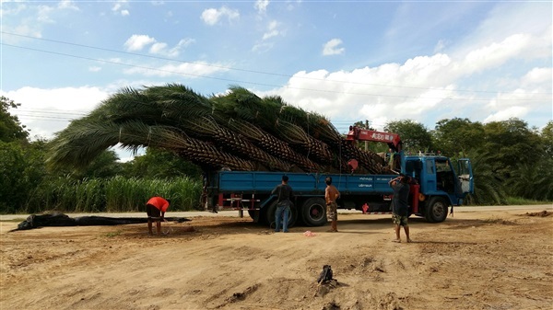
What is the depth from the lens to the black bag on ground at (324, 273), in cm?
593.9
